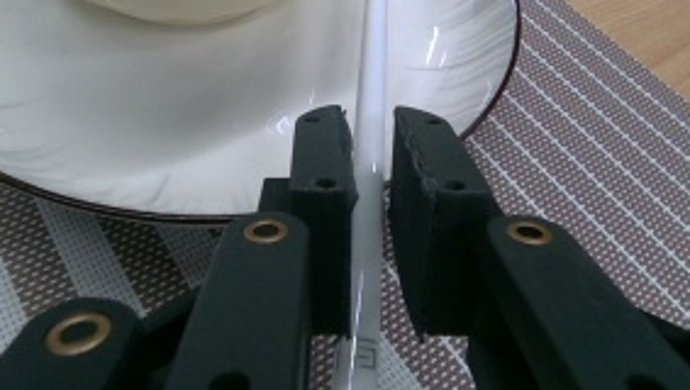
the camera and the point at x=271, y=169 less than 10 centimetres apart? No
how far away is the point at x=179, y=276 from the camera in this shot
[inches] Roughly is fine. That's 5 inches.
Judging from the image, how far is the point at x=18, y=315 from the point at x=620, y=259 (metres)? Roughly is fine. About 0.16 metres, straight-line.
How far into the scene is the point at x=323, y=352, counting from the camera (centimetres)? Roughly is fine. That's 12 centimetres.
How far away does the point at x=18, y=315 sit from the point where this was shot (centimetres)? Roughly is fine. Estimated at 12 centimetres.
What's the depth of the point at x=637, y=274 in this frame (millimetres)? 154 millimetres from the camera.
